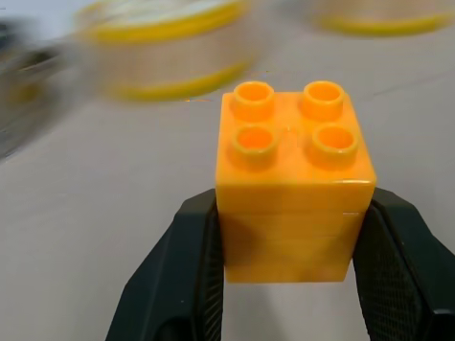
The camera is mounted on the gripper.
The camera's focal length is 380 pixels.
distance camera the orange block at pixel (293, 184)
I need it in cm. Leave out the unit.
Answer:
7.4
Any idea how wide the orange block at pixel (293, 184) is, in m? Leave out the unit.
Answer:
0.031
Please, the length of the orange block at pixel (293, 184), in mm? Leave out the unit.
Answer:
47
